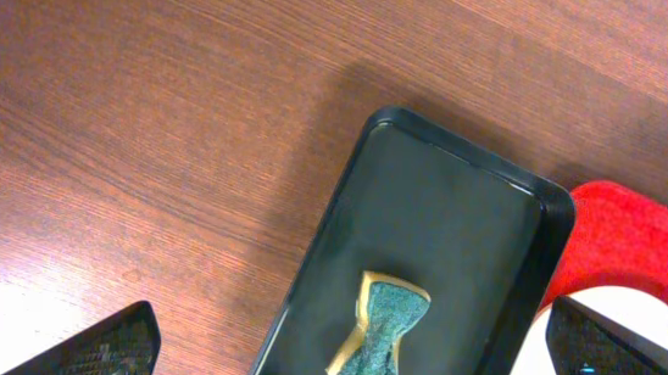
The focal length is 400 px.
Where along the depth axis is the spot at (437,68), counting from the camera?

~34.6 cm

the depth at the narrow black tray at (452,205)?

~34.0 cm

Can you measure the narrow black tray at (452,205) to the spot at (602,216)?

~14.5 cm

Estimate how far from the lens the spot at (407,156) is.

~33.9 cm

